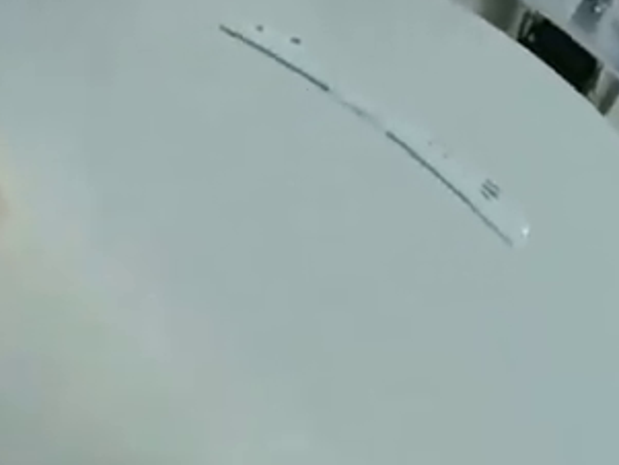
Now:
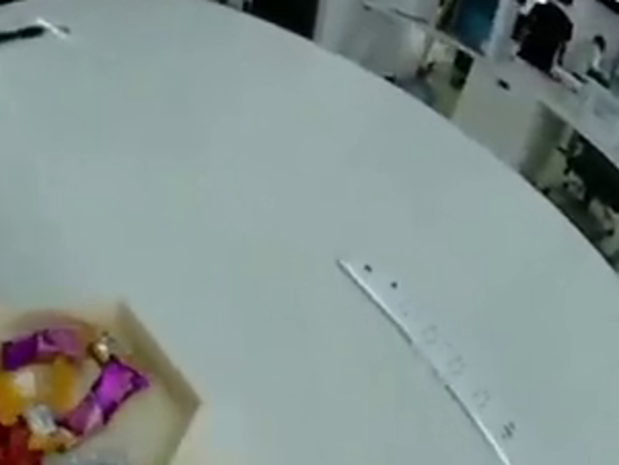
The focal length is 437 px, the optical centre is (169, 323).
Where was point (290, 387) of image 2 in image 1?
[146, 127]
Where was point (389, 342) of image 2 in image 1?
[295, 87]
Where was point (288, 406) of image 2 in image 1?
[142, 146]
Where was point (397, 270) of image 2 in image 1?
[300, 31]
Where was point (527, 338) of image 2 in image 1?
[490, 112]
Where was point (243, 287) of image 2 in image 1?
[93, 52]
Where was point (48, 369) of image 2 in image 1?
out of view
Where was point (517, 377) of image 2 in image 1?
[486, 143]
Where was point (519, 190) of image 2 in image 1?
[458, 11]
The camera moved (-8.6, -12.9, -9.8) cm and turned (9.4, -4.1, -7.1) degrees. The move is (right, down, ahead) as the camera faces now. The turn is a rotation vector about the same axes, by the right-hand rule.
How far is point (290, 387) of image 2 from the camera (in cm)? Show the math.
In image 1: (146, 127)
Lens distortion: too large to triangulate
Estimated depth ≈ 35.4 cm
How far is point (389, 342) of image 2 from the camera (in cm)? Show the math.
In image 1: (295, 87)
Lens distortion: too large to triangulate
Estimated depth ≈ 38.6 cm
